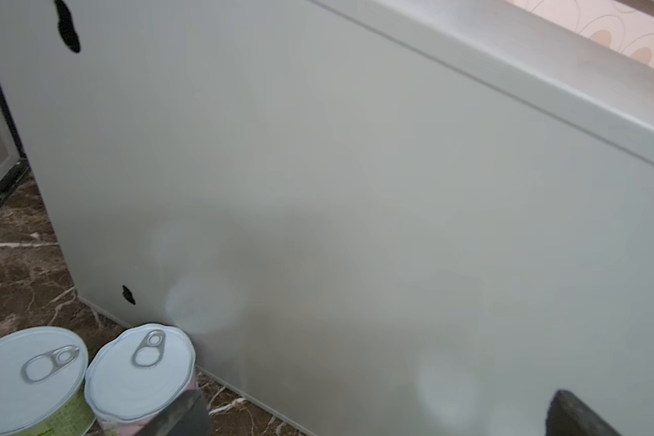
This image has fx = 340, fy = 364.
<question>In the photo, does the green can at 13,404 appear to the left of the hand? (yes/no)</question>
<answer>yes</answer>
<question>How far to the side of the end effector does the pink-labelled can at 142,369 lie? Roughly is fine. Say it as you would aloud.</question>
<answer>seven inches to the left</answer>
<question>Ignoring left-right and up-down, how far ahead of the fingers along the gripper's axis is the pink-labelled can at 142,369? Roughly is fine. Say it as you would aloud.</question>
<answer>five inches</answer>
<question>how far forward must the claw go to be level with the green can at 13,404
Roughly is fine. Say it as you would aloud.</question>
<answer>four inches</answer>
